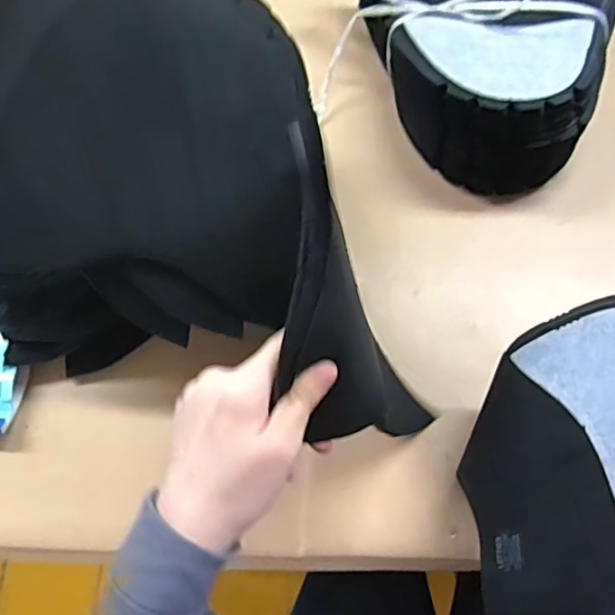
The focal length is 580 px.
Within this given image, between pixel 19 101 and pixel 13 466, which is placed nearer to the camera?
pixel 19 101

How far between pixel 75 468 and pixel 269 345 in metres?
0.305

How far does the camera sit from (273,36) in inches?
18.40

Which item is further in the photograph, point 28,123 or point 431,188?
point 431,188

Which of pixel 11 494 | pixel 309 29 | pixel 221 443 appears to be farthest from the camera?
pixel 309 29

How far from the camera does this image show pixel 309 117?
18.79 inches

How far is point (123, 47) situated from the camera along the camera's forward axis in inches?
17.38

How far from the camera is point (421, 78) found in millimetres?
539

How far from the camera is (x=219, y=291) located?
17.86 inches

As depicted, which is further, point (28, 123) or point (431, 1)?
point (431, 1)

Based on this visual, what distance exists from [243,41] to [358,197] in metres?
0.174

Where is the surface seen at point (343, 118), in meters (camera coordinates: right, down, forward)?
(0.040, -0.177, 0.613)

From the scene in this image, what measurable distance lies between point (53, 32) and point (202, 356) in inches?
10.20

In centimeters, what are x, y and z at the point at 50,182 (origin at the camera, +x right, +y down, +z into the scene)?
(-16.8, -7.7, 43.5)

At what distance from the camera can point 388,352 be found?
523 mm

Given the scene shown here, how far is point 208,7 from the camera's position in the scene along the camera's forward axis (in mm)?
454

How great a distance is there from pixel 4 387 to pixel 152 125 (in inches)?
10.27

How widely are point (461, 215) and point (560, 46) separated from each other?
0.520 ft

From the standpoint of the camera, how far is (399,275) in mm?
554

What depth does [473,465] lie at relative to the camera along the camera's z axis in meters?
0.411

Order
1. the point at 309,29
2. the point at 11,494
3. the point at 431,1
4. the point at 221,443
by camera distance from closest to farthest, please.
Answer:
1. the point at 221,443
2. the point at 11,494
3. the point at 431,1
4. the point at 309,29

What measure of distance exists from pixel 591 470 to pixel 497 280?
9.10 inches

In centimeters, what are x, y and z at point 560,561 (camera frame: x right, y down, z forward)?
(16.4, 16.3, 33.5)
